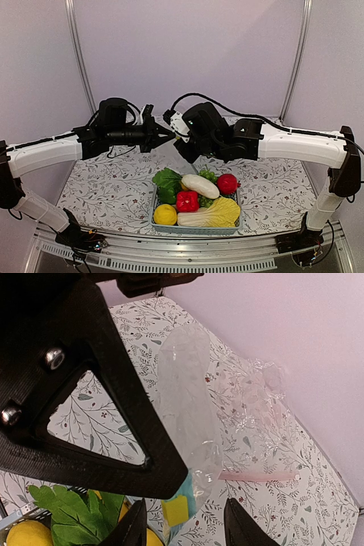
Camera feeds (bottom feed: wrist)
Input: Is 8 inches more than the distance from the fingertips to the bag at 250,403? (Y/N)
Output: N
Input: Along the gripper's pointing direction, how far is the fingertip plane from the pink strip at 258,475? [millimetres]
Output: That'd be 226 millimetres.
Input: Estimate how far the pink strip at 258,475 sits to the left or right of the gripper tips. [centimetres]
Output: Something like 16.8 centimetres to the right.
